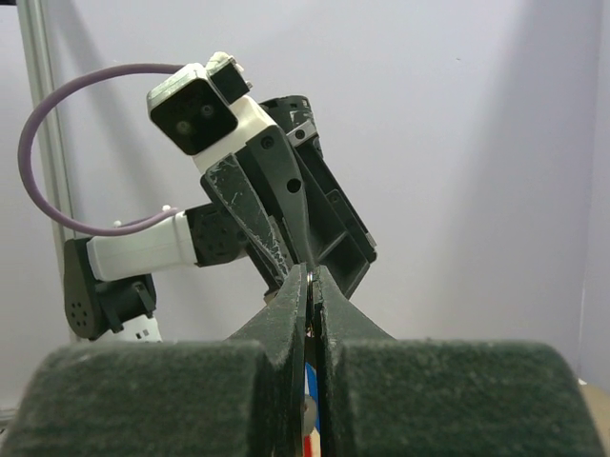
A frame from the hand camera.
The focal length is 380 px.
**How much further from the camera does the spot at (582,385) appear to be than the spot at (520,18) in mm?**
121

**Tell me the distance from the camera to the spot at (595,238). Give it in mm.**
788

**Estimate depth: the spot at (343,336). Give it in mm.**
79

